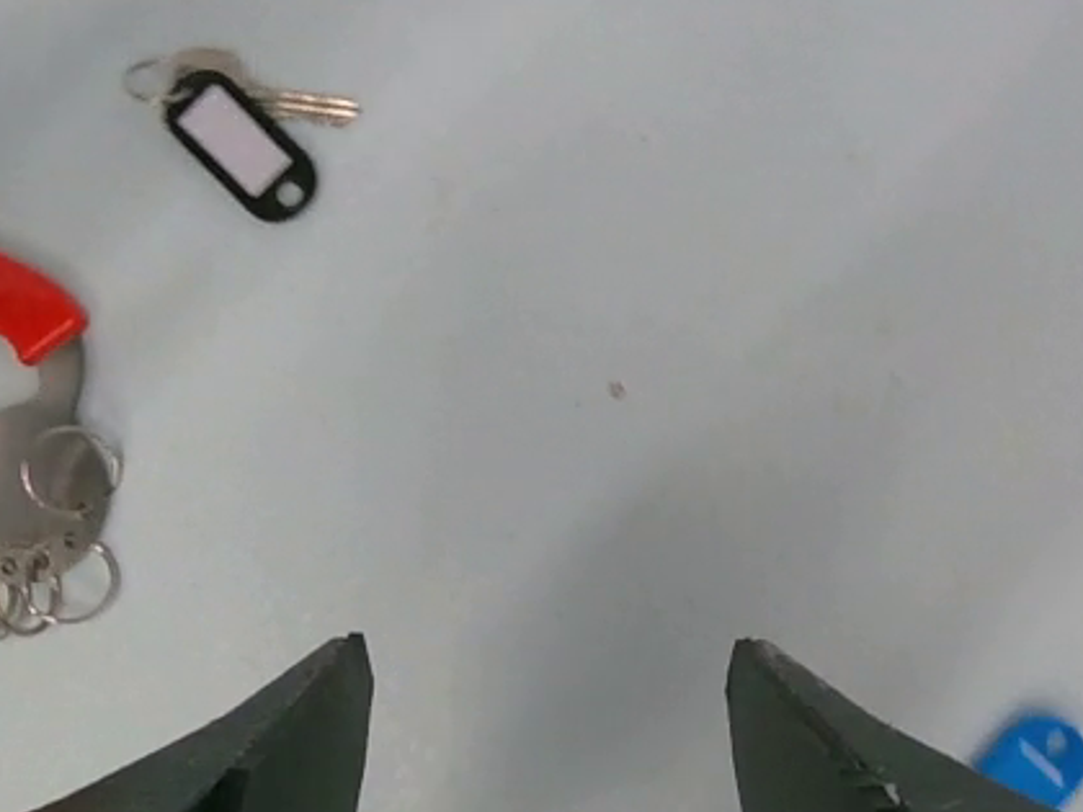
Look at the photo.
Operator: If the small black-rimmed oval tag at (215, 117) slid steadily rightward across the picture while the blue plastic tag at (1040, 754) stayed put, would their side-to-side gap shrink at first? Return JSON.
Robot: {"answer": "yes"}
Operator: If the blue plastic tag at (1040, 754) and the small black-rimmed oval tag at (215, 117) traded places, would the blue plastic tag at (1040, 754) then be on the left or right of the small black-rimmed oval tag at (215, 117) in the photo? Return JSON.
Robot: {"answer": "left"}
